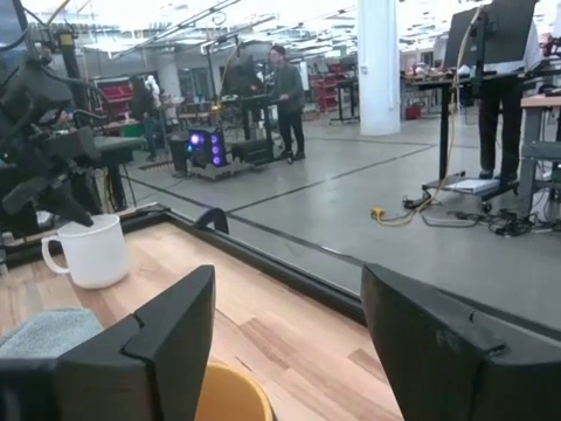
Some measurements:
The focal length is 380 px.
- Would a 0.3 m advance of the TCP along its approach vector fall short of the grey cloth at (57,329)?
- No.
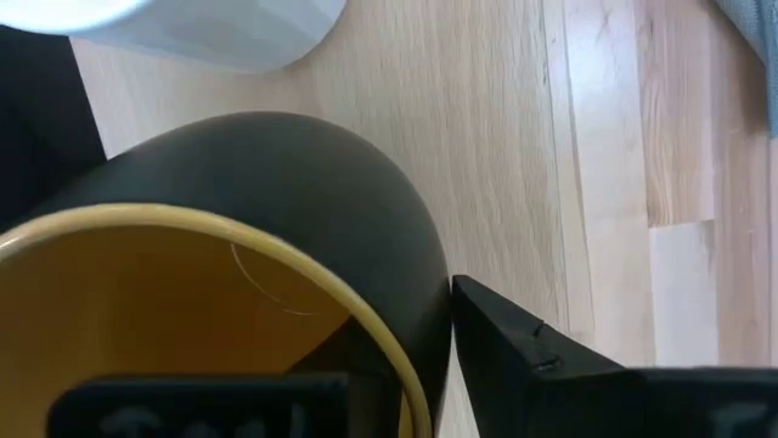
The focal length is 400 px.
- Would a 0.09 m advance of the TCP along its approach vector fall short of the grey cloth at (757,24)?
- Yes.
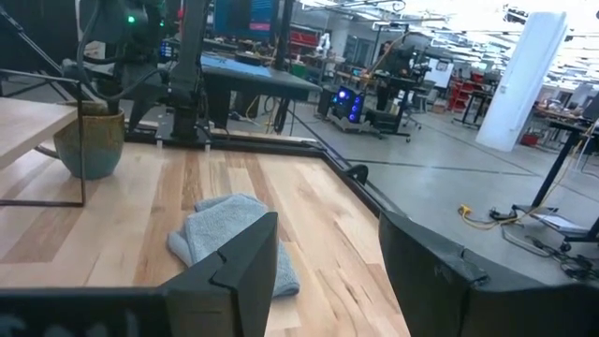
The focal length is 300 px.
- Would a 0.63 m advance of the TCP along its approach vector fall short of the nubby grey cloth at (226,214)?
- No.
